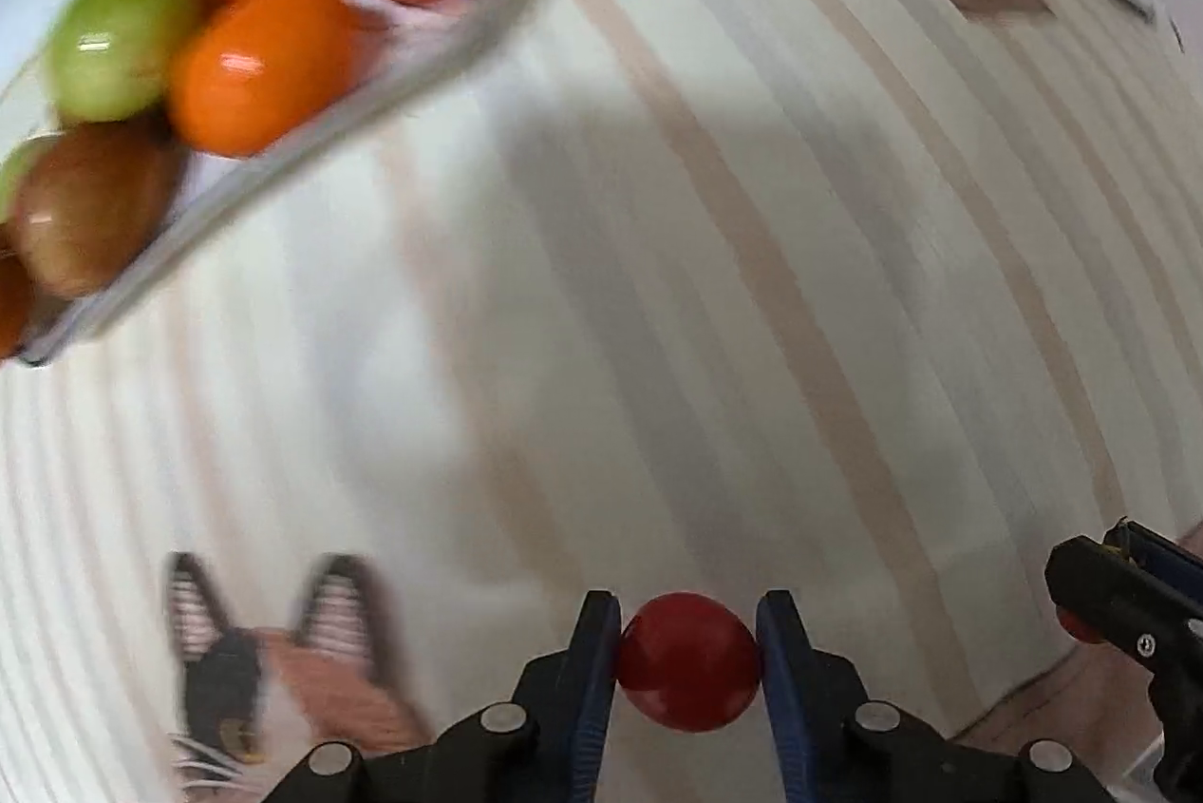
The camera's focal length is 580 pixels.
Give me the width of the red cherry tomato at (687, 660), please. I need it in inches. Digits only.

1.0

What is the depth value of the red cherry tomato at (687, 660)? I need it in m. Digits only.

0.098

